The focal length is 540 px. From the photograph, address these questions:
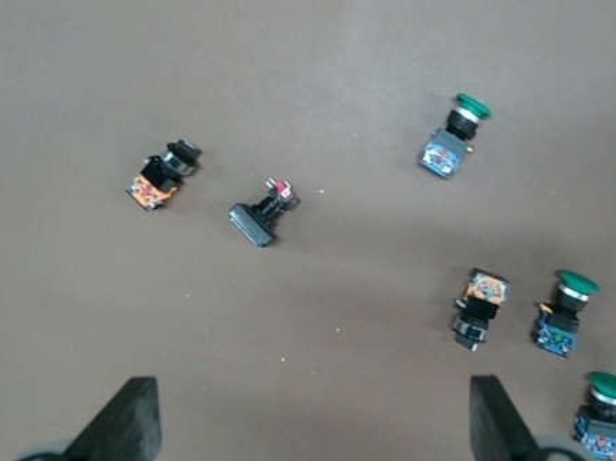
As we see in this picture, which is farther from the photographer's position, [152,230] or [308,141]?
[152,230]

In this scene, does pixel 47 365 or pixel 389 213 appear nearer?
pixel 389 213

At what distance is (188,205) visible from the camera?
0.568 m

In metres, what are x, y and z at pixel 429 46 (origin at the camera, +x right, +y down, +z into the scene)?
(0.119, -0.182, 0.507)

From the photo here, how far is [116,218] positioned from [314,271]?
219 mm

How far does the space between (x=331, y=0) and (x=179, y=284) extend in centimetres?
33.2

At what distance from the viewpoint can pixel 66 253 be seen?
59.7 centimetres

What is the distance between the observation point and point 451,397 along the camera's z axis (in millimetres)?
552

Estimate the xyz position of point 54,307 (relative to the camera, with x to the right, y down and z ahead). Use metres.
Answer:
(-0.276, 0.083, 0.608)

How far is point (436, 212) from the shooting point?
0.528m

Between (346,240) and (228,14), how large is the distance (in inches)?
10.18

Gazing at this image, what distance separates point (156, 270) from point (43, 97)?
0.719 ft

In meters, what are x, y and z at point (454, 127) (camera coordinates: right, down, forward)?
(0.139, -0.098, 0.493)

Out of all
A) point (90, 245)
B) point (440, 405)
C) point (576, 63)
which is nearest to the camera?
point (576, 63)

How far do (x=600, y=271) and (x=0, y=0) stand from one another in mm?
678

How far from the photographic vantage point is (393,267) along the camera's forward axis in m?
0.543

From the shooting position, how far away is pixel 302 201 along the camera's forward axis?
54.8 centimetres

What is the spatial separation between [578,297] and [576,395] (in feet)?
0.370

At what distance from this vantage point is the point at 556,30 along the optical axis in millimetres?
486

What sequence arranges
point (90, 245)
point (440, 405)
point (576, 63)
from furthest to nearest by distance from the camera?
1. point (90, 245)
2. point (440, 405)
3. point (576, 63)

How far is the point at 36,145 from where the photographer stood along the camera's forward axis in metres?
0.586

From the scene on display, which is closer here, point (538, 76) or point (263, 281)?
point (538, 76)

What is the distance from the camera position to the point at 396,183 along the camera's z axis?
1.741ft
